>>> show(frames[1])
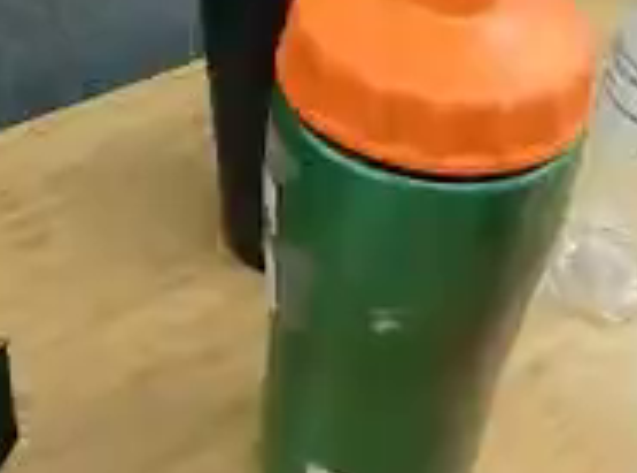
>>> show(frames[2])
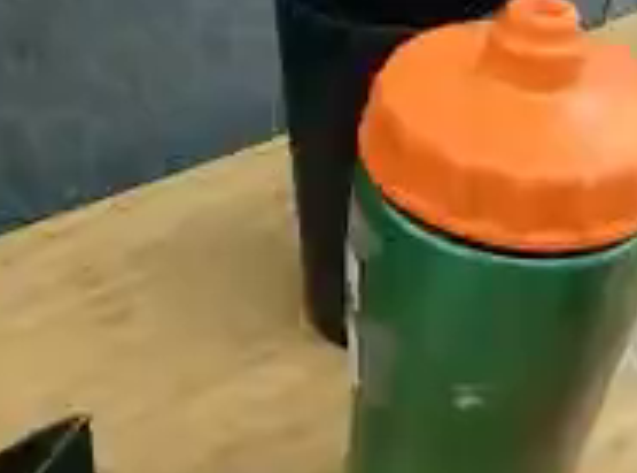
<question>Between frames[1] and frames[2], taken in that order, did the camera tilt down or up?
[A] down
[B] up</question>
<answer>B</answer>
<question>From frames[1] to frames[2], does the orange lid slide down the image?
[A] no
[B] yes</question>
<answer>B</answer>
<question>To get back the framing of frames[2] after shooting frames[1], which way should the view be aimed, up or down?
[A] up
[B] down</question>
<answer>A</answer>
